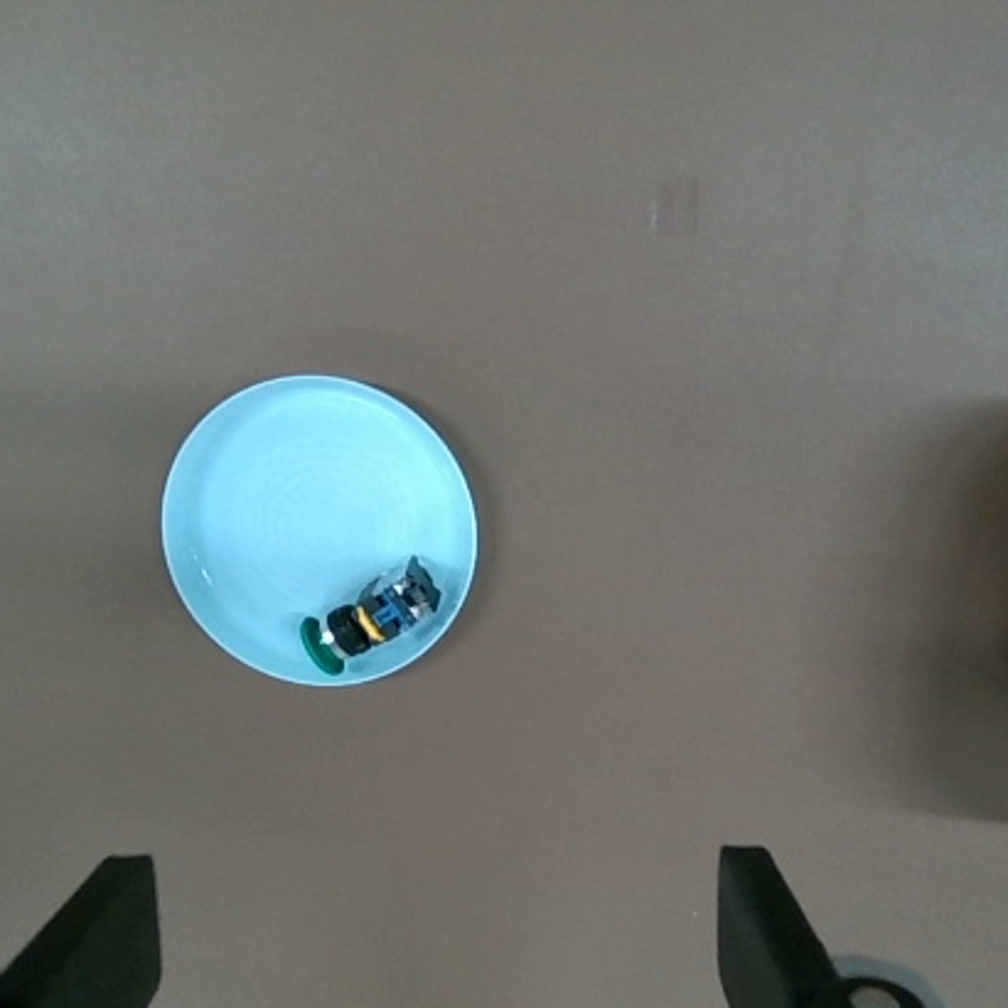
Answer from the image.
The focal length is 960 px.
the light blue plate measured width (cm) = 18.5
